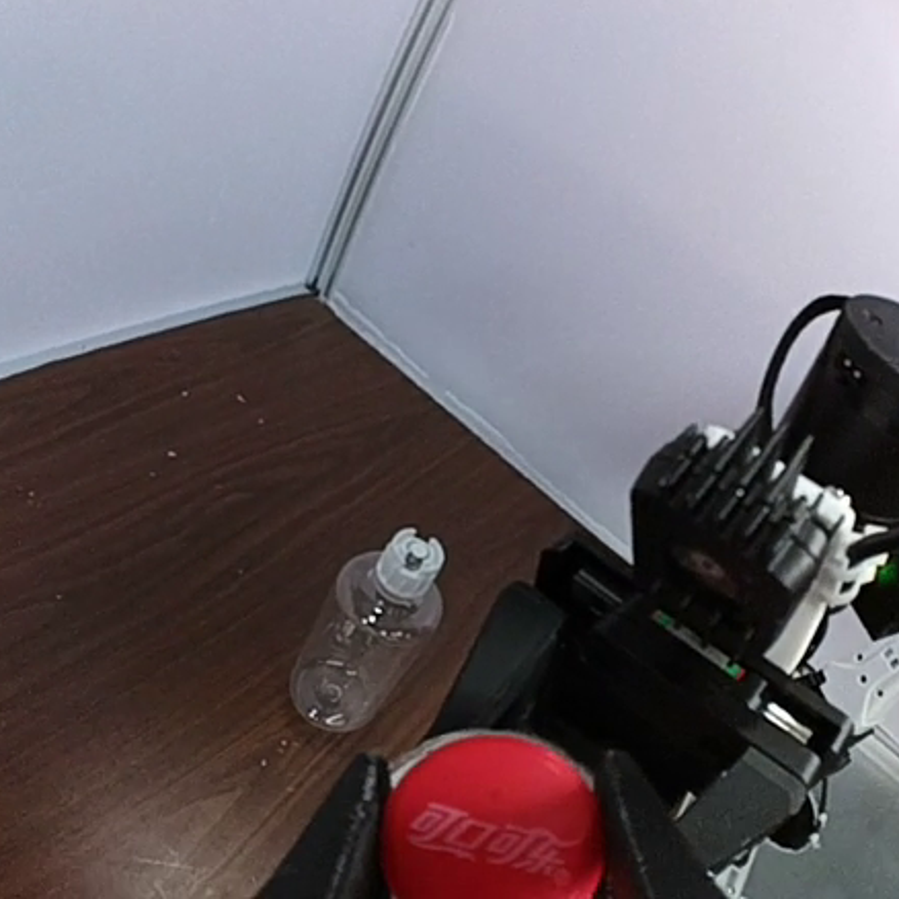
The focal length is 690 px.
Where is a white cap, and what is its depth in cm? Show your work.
Position in the image: (409, 565)
Opposite edges: (382, 551), (433, 577)
Size in pixels = √((433 - 382)² + (577 - 551)²) = 57 px
Real size ≈ 3.2 cm
Distance from the camera = focal length · real size / size in pixels = 690 · 3.2 / 57 = 38.7 cm
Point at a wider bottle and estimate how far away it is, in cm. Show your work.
Position in the image: (380, 612)
Opposite edges: (324, 606), (417, 653)
Size in pixels = √((417 - 324)² + (653 - 606)²) = 104 px
Real size ≈ 6.3 cm
Distance from the camera = focal length · real size / size in pixels = 690 · 6.3 / 104 = 41.8 cm
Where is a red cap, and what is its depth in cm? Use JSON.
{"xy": [491, 817], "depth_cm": 7.8}
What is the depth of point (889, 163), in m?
0.533
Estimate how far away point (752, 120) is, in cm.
59.1
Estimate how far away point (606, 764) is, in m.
0.086
